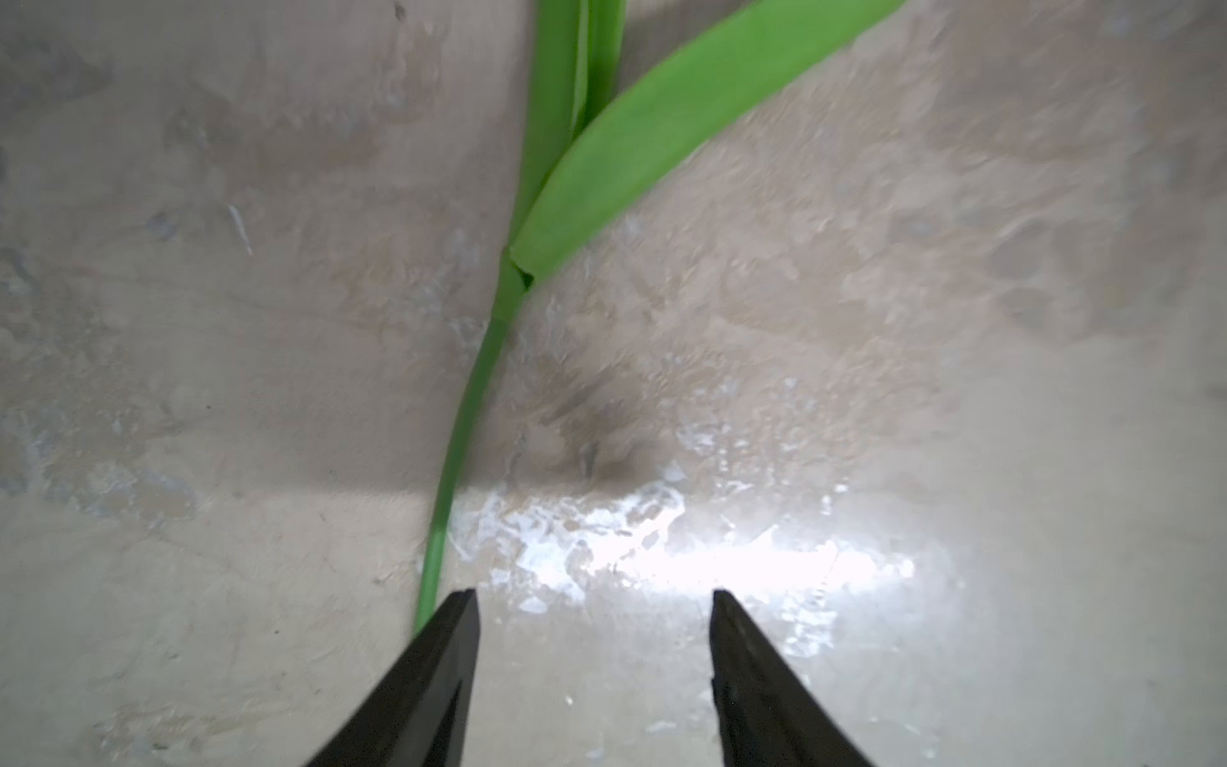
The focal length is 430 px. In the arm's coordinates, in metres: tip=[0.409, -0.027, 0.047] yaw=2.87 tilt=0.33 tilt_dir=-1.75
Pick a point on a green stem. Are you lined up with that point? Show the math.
Green stem: at (496, 333)
Going straight down, the gripper lands at: (588, 546)
Offset right in the image ≈ -0.024 m
Offset up in the image ≈ 0.057 m
Image right, in the arm's axes = (cos(yaw), sin(yaw)) = (cos(2.87), sin(2.87)) = (-0.963, 0.268)
Image up, in the arm's axes = (-sin(yaw), cos(yaw)) = (-0.268, -0.963)
Move = offset right * image right + offset up * image up = -0.024 * (-0.963, 0.268) + 0.057 * (-0.268, -0.963) = (0.008, -0.061) m
Goal = tip + move = (0.409, -0.027) + (0.008, -0.061) = (0.417, -0.088) m
Length of the move = sqrt(0.008^2 + (-0.061)^2) = 0.062 m
Lined up (within 0.02 m)? 0.062 >= 0.02, so no
